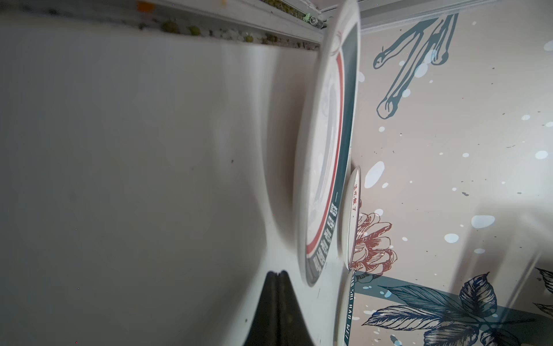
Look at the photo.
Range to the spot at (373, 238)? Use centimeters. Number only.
48.0

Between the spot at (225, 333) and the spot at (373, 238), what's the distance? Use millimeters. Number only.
487

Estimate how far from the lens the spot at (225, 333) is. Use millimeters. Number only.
81

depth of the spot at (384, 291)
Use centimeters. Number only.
53.5

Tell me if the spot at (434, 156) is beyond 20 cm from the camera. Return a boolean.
true

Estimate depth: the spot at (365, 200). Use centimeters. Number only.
44.9

